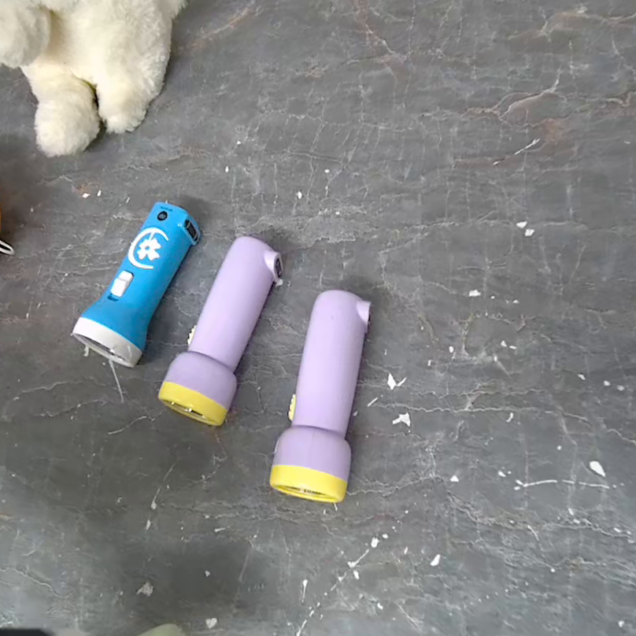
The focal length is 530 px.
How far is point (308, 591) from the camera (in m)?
0.316
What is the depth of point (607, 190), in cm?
33.3
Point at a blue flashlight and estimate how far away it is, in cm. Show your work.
Location: (110, 330)
Endpoints: (100, 352), (190, 217)
Apparent span = sqrt((190 - 100)^2 + (352 - 217)^2) = 162 px
Physical span ≈ 11.3 cm
Depth = focal length * physical span / apparent span = 530 * 11.3 / 162 = 37.0 cm
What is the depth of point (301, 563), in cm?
32.2
